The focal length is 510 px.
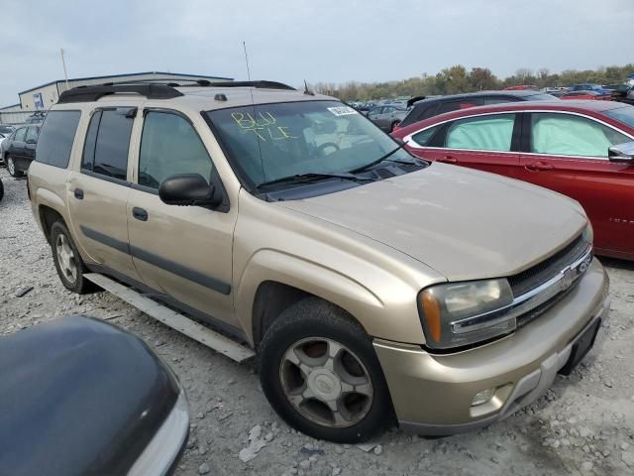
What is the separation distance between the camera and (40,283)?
5.17 m

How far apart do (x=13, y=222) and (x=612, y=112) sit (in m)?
8.59

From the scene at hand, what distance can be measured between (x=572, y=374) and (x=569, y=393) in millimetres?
189

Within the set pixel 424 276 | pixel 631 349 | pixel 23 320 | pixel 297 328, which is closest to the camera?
pixel 424 276

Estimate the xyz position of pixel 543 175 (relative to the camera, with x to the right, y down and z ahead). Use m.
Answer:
(2.09, -0.58, 4.73)

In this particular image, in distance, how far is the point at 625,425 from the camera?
8.36 ft

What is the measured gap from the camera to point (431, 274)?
2018 mm

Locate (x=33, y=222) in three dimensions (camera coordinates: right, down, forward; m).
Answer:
(-4.59, -0.25, 8.28)

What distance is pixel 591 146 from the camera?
458 cm

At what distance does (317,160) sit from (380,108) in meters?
20.3

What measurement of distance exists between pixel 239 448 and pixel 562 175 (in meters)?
3.68

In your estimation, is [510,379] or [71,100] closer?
[510,379]

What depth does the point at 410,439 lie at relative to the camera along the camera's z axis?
2.55 meters

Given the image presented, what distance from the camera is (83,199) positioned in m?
3.89

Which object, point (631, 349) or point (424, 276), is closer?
point (424, 276)

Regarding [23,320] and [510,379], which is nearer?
[510,379]

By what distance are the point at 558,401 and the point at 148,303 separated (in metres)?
2.63

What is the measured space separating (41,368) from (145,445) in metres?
0.42

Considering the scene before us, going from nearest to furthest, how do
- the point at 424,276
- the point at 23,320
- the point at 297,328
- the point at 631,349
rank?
the point at 424,276
the point at 297,328
the point at 631,349
the point at 23,320

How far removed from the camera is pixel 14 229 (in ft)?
25.7

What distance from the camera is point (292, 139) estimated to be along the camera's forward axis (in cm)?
313

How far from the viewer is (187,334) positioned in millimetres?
3066

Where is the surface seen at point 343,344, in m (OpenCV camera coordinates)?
(0.12, 0.47, 2.26)
